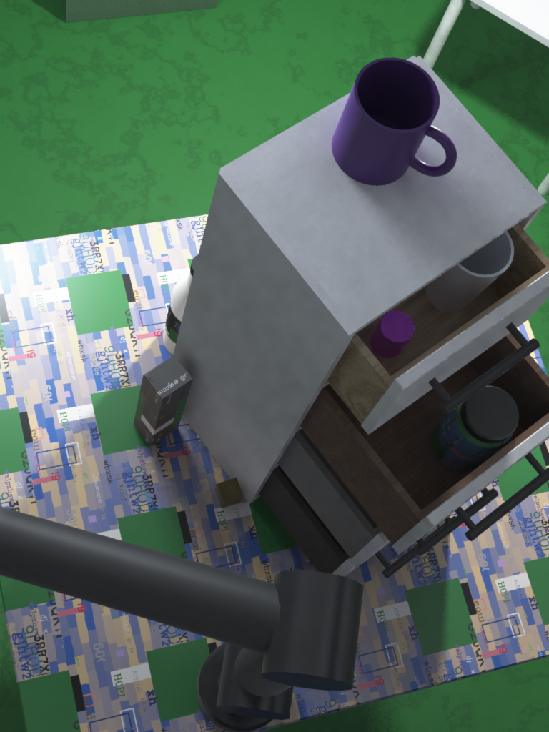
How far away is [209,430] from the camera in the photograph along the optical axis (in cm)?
155.7

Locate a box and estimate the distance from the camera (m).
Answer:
(162, 399), 1.428 m

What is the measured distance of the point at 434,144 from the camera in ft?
3.78

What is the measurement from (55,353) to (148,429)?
179 millimetres

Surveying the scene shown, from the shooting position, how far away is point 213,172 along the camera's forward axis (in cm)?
269.9

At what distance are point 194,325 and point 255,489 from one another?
265 millimetres

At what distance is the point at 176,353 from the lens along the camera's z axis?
1.49m

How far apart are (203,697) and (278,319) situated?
540 mm

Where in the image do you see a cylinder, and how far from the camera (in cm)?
(392, 334), 117.8 cm

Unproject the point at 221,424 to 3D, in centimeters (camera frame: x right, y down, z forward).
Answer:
(-6.6, 7.4, 150.2)

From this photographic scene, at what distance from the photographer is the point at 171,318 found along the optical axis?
156.6 cm

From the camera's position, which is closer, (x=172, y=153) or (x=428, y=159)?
(x=428, y=159)

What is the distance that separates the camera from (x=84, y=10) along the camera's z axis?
9.018 ft

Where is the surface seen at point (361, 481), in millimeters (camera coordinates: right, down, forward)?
(92, 122, 1269)

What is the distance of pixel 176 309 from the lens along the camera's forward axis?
1526 millimetres

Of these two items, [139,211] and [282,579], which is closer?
[282,579]

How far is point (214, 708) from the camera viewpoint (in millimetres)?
1454

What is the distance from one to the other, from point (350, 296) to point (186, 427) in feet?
1.94

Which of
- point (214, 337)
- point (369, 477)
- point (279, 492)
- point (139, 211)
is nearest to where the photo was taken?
point (369, 477)
